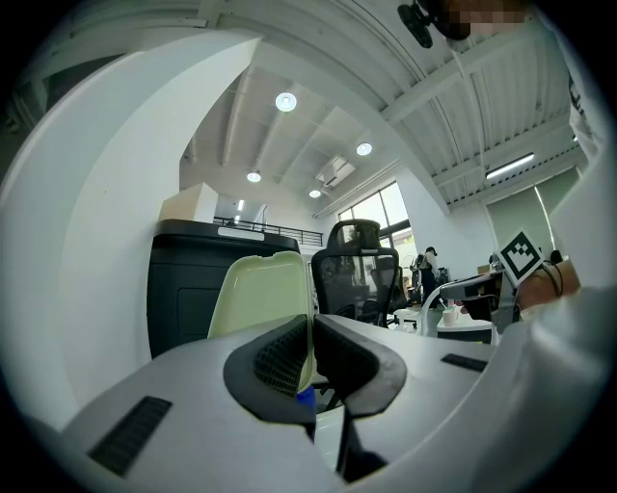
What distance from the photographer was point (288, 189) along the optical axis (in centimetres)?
680.2

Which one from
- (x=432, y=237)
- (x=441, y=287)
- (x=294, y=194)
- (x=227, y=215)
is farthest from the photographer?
(x=294, y=194)

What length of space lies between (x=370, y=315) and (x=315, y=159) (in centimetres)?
622.7

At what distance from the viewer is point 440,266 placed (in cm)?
355.4

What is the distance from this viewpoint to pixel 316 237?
7.511 meters

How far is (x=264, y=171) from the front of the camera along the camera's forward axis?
19.371 ft

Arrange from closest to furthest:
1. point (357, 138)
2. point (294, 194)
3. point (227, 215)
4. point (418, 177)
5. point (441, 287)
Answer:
point (441, 287) → point (418, 177) → point (357, 138) → point (227, 215) → point (294, 194)

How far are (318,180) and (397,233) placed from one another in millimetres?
4135

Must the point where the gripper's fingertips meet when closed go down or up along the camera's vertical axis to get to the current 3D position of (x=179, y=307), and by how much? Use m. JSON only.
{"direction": "down", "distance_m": 0.107}

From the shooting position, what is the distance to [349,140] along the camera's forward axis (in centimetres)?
465.8

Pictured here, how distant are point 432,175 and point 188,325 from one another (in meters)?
3.841

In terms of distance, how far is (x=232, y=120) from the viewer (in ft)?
11.682

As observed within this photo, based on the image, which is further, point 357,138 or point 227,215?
point 227,215

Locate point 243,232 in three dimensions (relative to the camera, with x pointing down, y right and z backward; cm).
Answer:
(-3.5, -17.8, -37.6)

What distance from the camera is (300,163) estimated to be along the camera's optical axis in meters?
5.628

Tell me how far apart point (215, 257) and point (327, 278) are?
464mm

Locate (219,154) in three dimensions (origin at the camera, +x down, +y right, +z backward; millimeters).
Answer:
(-3649, -3593, -4751)

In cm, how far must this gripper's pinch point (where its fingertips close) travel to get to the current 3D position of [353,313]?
70.7

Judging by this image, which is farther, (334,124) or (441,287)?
(334,124)

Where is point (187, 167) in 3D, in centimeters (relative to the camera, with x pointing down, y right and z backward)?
(-297.7, -460.6, -418.5)

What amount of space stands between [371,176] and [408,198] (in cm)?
166.9

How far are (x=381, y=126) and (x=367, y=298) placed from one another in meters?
1.701

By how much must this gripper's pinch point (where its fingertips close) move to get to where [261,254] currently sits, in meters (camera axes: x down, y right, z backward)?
(-0.023, -0.160, -0.346)

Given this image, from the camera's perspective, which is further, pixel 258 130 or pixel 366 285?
pixel 258 130

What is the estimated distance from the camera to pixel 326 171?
5560mm

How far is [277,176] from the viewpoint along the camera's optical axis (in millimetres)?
6260

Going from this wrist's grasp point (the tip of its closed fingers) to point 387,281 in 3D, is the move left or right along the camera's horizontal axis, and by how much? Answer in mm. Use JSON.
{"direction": "right", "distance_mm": 428}
